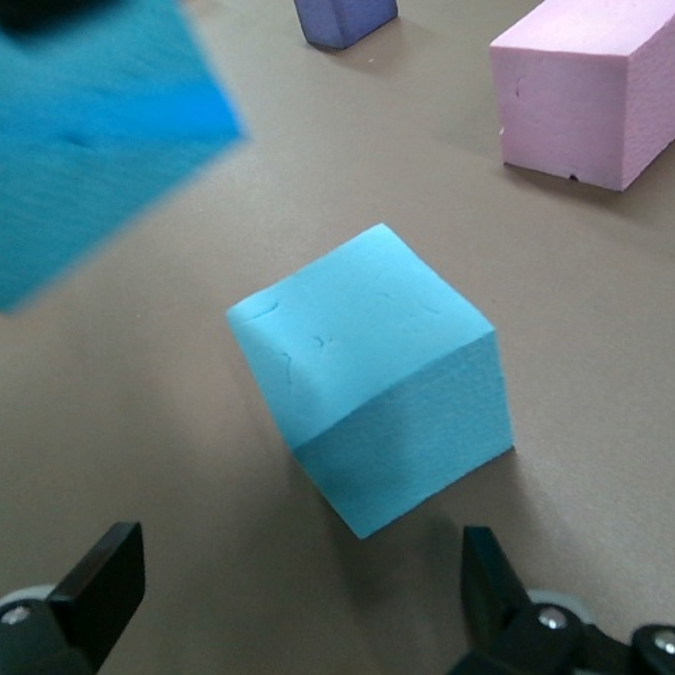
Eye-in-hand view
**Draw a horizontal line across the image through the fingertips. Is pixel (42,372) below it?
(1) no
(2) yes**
(1) no

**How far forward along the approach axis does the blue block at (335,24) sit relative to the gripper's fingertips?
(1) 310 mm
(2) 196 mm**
(1) 310 mm

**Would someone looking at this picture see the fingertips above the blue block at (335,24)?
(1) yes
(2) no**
(2) no

